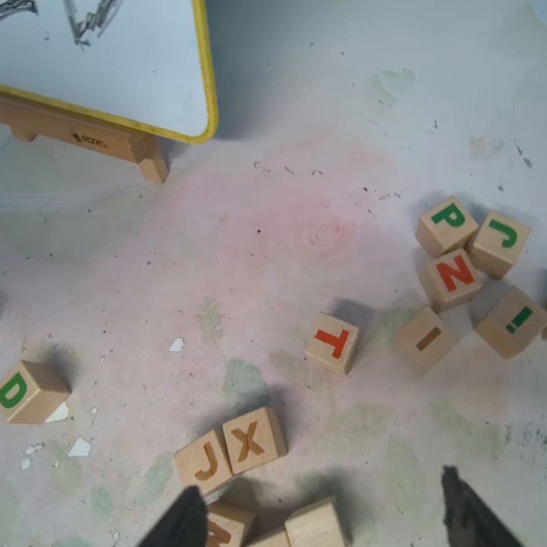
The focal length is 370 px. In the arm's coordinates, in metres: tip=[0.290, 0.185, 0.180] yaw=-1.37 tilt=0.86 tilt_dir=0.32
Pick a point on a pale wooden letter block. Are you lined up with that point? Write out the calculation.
Pale wooden letter block: pixel (515, 321)
Spot straight below the gripper: (354, 465)
Offset right in the image ≈ 0.105 m
Offset up in the image ≈ 0.082 m
Image right, in the arm's axes = (cos(yaw), sin(yaw)) = (cos(-1.37), sin(-1.37)) = (0.199, -0.980)
Image up, in the arm's axes = (-sin(yaw), cos(yaw)) = (0.980, 0.199)
Move = offset right × image right + offset up × image up = 0.105 × (0.199, -0.980) + 0.082 × (0.980, 0.199) = (0.101, -0.087) m
Target = tip + move = (0.290, 0.185) + (0.101, -0.087) = (0.391, 0.098) m
Distance to move = √(0.101² + (-0.087)²) = 0.133 m
Lined up (within 0.02 m)? 0.133 ≥ 0.02, so no
